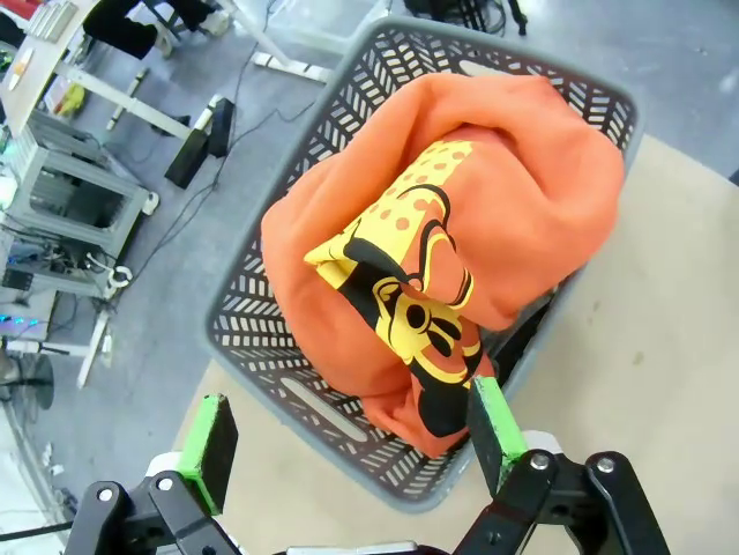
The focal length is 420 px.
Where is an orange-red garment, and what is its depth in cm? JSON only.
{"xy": [531, 186], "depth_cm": 19.1}
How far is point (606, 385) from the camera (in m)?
0.303
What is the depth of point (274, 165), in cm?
160.8
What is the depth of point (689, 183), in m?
0.292
